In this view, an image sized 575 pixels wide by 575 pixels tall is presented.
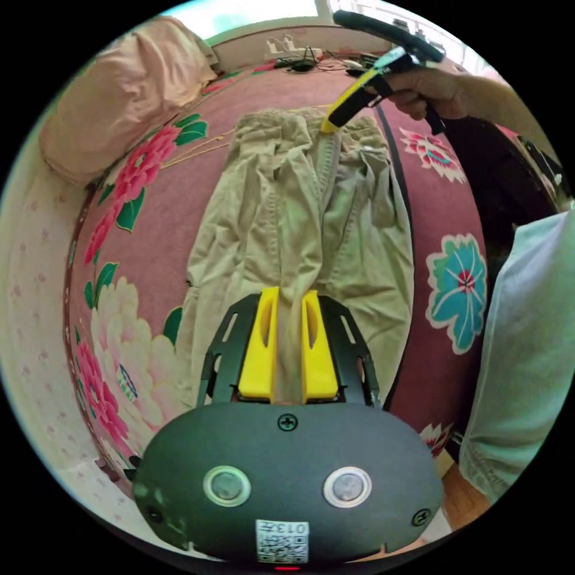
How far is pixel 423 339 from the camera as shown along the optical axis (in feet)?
0.587

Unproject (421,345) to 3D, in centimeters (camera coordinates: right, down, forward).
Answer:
(17.6, 7.0, 17.9)

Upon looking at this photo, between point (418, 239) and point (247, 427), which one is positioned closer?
point (247, 427)

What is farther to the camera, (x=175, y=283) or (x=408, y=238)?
(x=175, y=283)

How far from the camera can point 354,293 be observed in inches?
6.64

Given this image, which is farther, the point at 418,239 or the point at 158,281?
the point at 158,281

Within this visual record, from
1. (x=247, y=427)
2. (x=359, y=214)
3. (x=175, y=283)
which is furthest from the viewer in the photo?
(x=175, y=283)

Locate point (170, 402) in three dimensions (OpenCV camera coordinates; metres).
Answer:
(-0.235, 0.216, 0.241)

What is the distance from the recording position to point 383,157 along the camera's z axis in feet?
0.545

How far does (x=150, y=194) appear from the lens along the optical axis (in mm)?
311

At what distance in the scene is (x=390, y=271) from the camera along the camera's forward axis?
16.0 centimetres

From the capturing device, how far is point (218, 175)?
0.860 feet

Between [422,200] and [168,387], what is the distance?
547mm

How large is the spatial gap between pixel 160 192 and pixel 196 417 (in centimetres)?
48.1

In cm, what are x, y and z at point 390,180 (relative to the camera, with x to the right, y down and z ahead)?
(13.1, -14.5, 16.8)

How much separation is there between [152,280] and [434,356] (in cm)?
49.9

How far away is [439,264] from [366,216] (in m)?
0.133

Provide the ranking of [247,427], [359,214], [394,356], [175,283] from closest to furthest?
1. [247,427]
2. [394,356]
3. [359,214]
4. [175,283]

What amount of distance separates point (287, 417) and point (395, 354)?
14.7 cm

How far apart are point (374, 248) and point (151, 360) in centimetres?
42.3

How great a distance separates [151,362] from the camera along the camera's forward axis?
257 millimetres

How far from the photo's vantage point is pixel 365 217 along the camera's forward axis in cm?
17.6

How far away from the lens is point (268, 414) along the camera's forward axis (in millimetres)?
47
